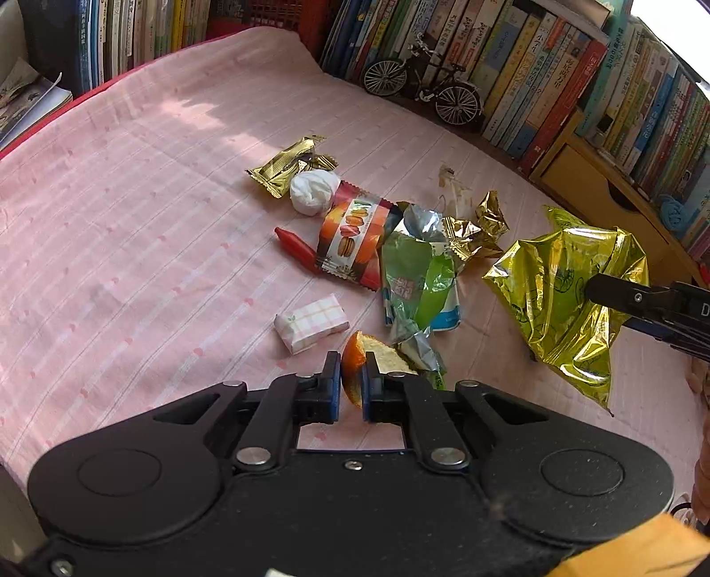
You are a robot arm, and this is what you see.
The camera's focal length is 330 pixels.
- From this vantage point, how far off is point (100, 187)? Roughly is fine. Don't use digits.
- twenty-two centimetres
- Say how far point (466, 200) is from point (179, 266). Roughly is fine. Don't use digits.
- twenty-four centimetres
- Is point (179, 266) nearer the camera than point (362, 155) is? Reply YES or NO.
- YES
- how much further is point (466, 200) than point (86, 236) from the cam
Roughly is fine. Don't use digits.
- eight centimetres
